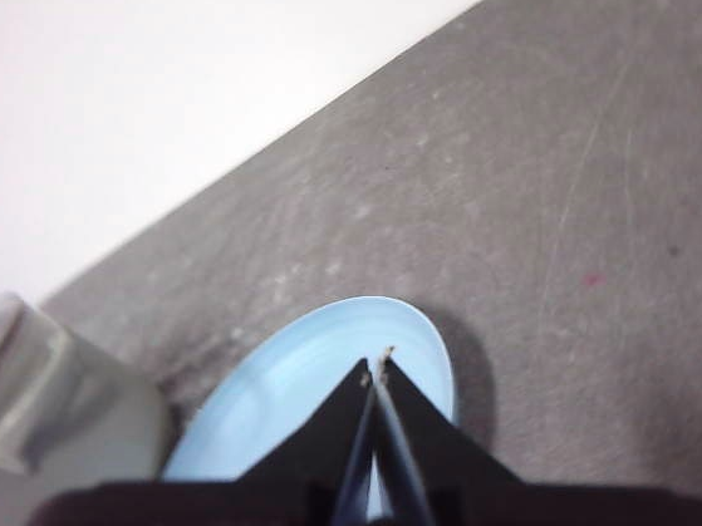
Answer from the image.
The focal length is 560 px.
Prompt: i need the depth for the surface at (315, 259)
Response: Approximately 0.475 metres.

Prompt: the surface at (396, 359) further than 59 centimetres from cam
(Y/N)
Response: N.

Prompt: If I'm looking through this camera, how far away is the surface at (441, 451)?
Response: Roughly 0.087 metres from the viewpoint.

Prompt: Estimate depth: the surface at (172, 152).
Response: I'd estimate 0.859 metres.

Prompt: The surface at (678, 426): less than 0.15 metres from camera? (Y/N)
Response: N.

